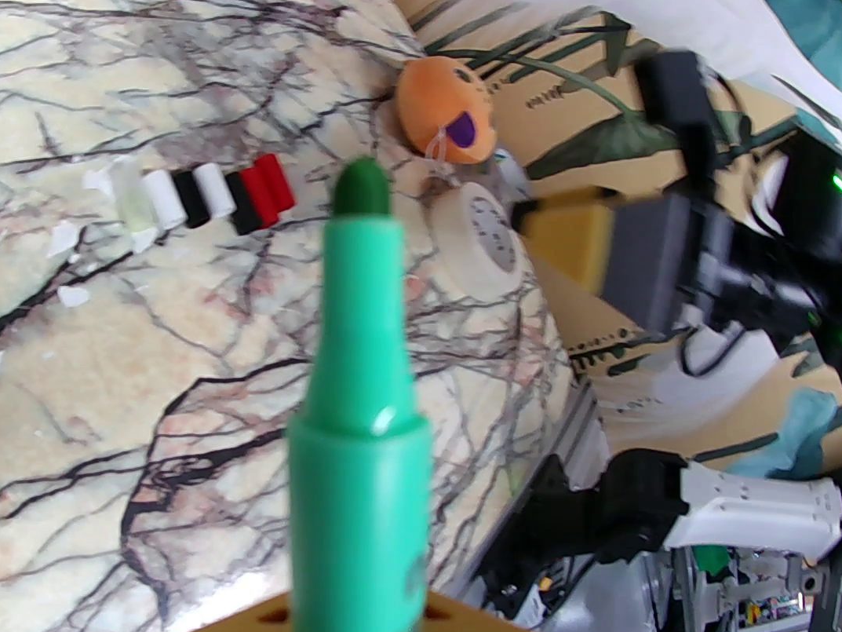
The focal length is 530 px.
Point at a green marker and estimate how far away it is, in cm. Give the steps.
Location: (359, 439)
Edges: (289, 462), (431, 462)
Size in pixels = 431 - 289 = 142 px
Physical size ≈ 1.3 cm
Distance from the camera = focal length * physical size / size in pixels = 530 * 1.3 / 142 = 4.9 cm
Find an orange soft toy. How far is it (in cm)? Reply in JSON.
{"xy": [443, 101], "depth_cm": 43.2}
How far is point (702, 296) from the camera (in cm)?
20.0
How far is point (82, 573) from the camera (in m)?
0.183
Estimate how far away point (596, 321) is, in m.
0.669
